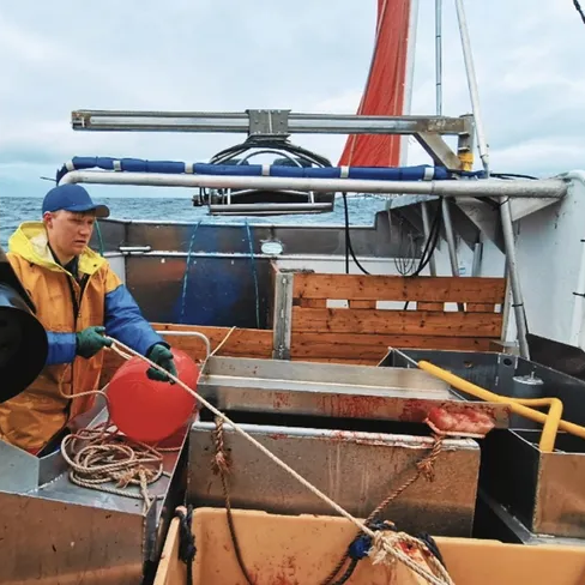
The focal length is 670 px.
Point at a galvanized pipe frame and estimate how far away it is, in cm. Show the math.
Pixel: (332, 185)
Endpoints: (62, 178), (566, 192)
Size in pixels = √((566 - 62)² + (192 - 178)²) = 504 px
Actual size ≈ 262.7 cm
Distance from the camera = focal length · actual size / size in pixels = 670 · 262.7 / 504 = 349.2 cm
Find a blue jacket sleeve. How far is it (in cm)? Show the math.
Pixel: (128, 321)
Endpoints: (108, 293), (148, 353)
Size in pixels = √((148 - 108)² + (353 - 293)²) = 72 px
Actual size ≈ 28.3 cm
Distance from the camera = focal length · actual size / size in pixels = 670 · 28.3 / 72 = 263.3 cm
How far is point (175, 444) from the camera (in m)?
2.018
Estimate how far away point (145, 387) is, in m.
1.909
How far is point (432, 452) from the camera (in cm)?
185.3
